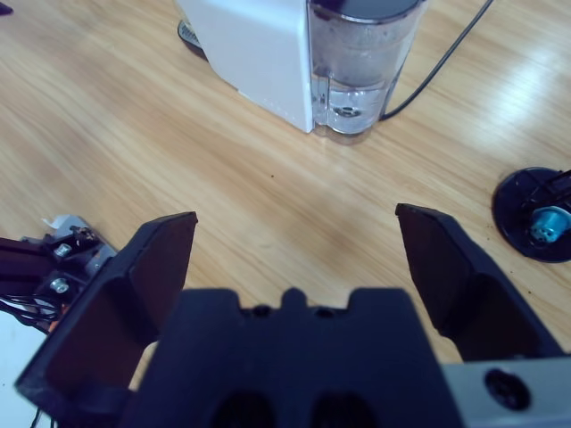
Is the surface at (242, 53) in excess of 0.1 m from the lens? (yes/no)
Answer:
yes
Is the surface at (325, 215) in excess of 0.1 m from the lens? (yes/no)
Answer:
yes
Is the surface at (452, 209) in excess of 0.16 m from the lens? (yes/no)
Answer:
yes
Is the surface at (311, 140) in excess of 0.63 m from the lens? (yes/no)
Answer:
no
